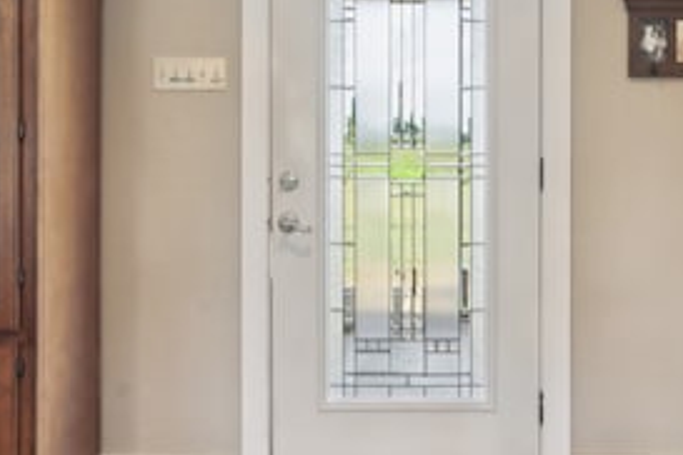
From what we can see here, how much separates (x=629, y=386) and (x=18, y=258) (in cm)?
198

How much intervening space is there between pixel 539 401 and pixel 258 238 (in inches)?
43.1

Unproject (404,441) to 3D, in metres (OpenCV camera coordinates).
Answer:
(0.22, 0.72, 2.91)

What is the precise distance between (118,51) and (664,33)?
1.84 meters

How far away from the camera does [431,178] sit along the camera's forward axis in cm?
282

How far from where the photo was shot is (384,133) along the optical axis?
2812 millimetres

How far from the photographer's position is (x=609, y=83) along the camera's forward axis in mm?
2739

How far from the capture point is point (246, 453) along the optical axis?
292 centimetres

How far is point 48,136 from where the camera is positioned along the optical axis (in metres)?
2.42

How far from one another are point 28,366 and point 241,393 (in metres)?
0.74

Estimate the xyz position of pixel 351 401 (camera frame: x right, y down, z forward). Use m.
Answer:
(0.04, 0.58, 2.91)

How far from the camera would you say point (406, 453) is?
291 centimetres

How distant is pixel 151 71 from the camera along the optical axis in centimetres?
283

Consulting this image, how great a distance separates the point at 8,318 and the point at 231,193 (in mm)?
802

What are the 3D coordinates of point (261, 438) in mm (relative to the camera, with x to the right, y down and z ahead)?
(-263, 704, 2918)

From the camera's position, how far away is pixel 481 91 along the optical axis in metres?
2.78

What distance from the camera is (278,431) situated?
2930 millimetres

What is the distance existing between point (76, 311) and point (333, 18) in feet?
4.11
